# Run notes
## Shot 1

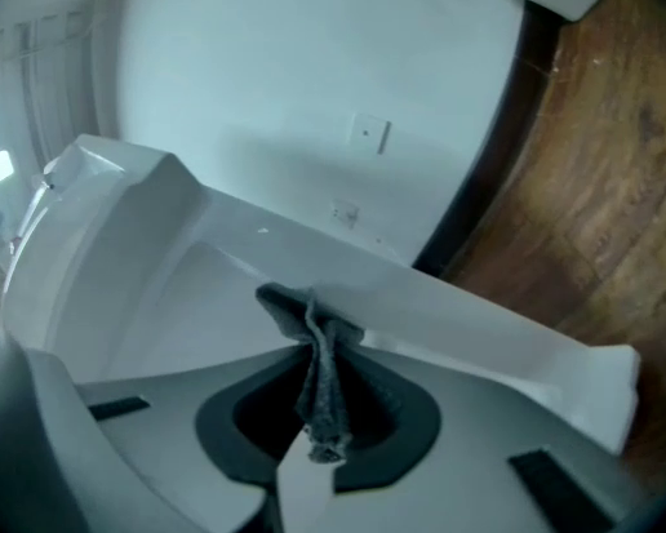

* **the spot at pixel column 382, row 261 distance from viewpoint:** 0.11m
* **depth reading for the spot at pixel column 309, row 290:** 0.12m
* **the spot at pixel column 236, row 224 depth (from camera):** 0.12m
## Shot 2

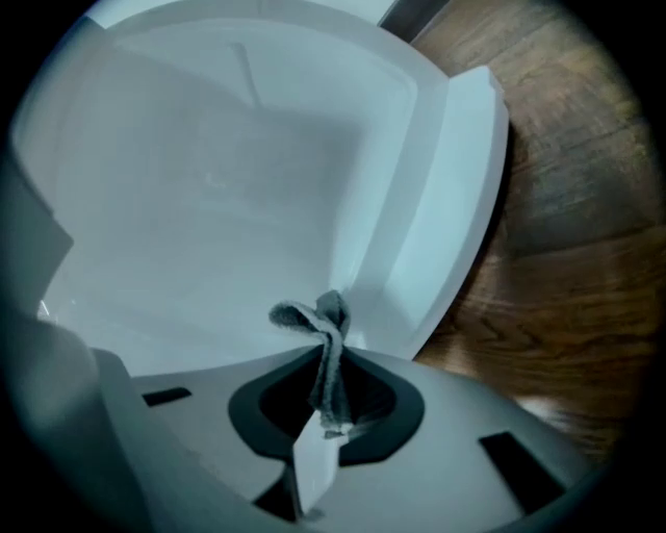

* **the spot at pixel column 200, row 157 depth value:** 0.15m
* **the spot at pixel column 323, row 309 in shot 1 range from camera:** 0.12m
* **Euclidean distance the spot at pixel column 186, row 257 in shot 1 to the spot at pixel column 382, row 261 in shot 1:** 0.14m
